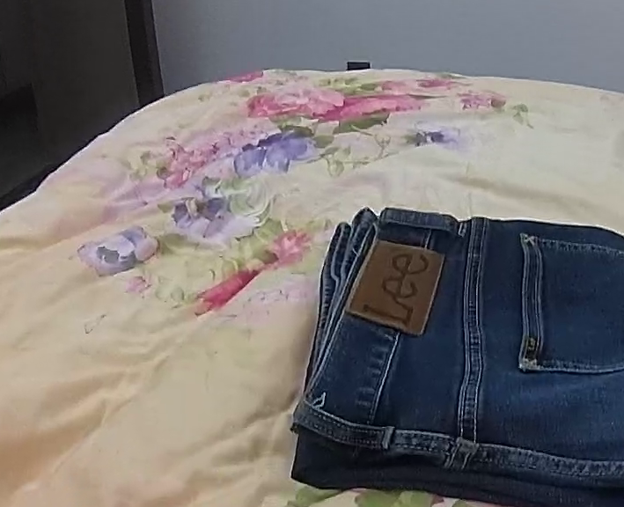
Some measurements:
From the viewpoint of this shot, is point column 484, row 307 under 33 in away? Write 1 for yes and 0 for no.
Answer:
1
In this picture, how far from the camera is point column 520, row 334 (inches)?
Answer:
Estimated at 16.0 in.
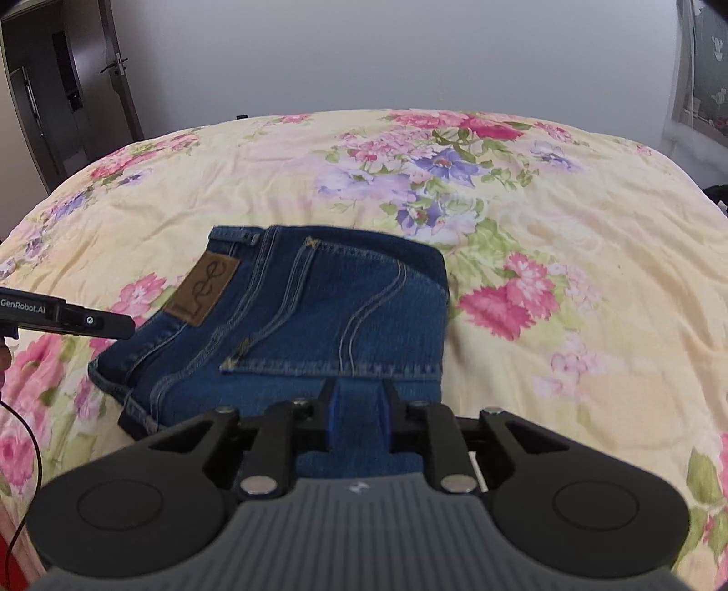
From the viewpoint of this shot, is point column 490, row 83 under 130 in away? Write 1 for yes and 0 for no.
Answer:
1
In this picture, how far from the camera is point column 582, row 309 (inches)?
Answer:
Estimated at 10.7 in.
